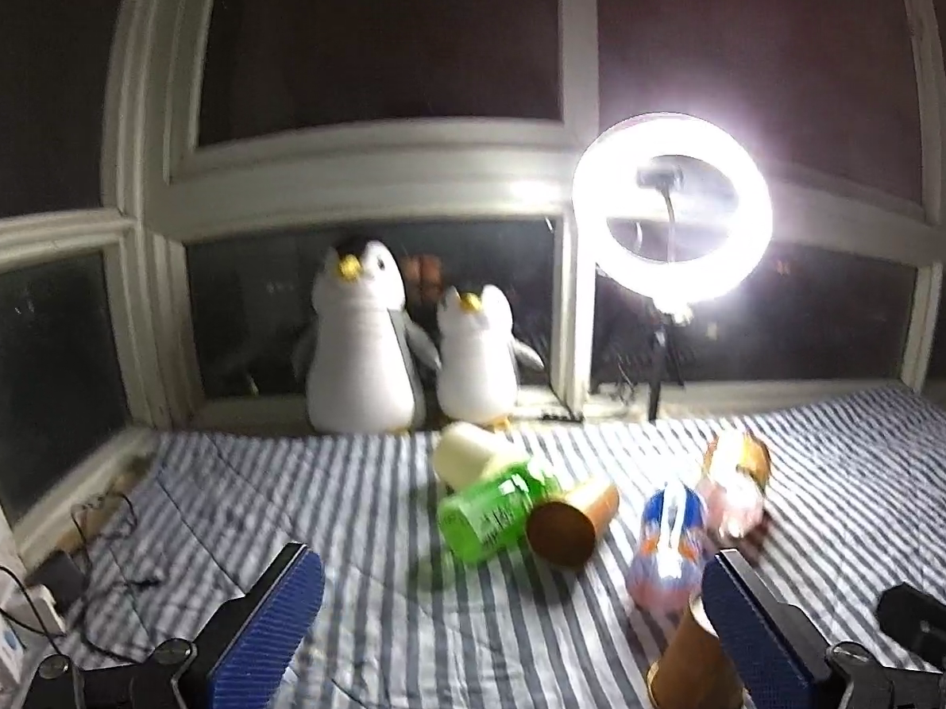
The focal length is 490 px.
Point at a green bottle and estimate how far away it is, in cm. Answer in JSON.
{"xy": [481, 520], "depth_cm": 43.2}
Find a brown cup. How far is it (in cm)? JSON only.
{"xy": [565, 527], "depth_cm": 44.4}
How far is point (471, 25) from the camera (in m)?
0.59
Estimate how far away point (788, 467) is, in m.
0.61
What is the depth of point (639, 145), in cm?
53.9
